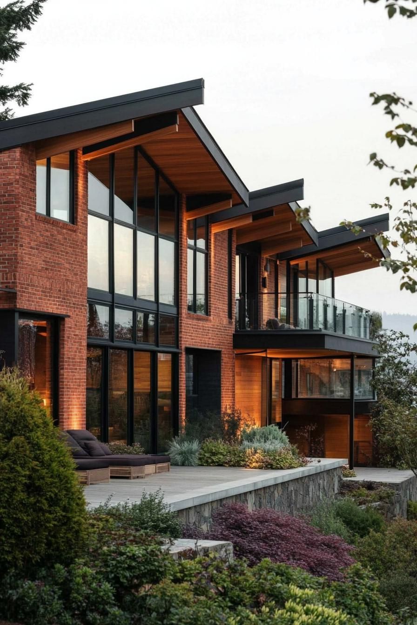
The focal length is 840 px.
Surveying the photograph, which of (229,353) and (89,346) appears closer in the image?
(89,346)

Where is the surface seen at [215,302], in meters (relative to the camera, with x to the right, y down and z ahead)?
(0.19, -0.26, 22.17)

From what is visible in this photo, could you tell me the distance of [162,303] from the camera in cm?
1947

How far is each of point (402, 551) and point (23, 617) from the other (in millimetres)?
7313

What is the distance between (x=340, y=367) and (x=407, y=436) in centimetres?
634

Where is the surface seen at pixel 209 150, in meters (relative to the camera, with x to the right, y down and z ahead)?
(0.03, -3.48, 18.03)

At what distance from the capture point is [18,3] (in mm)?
25500

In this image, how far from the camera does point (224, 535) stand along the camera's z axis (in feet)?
32.7

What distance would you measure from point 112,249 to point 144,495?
853cm

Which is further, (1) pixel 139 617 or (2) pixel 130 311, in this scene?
(2) pixel 130 311

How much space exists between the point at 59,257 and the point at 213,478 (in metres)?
4.84

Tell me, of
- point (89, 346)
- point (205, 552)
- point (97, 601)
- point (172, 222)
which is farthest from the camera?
point (172, 222)

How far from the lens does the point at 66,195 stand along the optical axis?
51.8 feet

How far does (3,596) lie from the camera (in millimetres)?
6449

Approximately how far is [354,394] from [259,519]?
16.0 m

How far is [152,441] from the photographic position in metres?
18.9

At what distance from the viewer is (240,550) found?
9.73 metres

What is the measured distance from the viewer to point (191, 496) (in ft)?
36.1

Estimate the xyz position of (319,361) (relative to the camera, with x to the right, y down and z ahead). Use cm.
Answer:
(357, 156, 2691)

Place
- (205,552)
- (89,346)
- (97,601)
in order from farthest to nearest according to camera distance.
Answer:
(89,346), (205,552), (97,601)

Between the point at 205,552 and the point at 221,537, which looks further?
the point at 221,537

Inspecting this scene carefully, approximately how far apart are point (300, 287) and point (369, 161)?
80.6 ft

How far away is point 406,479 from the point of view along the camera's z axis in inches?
893
